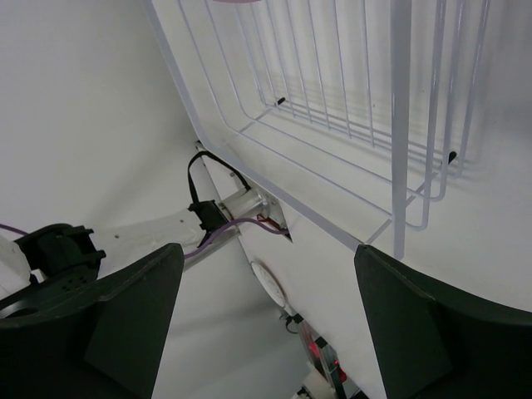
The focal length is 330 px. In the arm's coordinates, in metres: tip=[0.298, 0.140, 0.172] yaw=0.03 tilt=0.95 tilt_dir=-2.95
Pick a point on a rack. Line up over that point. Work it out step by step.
Rack: pixel (317, 81)
Where the gripper would land: (502, 93)
Offset right in the image ≈ -0.167 m
Offset up in the image ≈ -0.088 m, ignoring height (the point only appears above the landing spot because of the viewpoint)
Image right, in the arm's axes = (cos(yaw), sin(yaw)) = (cos(0.03), sin(0.03)) = (1.000, 0.030)
Image up, in the arm's axes = (-sin(yaw), cos(yaw)) = (-0.030, 1.000)
Move = offset right * image right + offset up * image up = -0.167 * (1.000, 0.030) + (-0.088) * (-0.030, 1.000) = (-0.164, -0.093) m
New position = tip + move = (0.298, 0.140) + (-0.164, -0.093) = (0.134, 0.047) m
Length of the move = sqrt((-0.164)^2 + (-0.093)^2) = 0.189 m
Already lined up (within 0.02 m)? 0.189 >= 0.02, so no
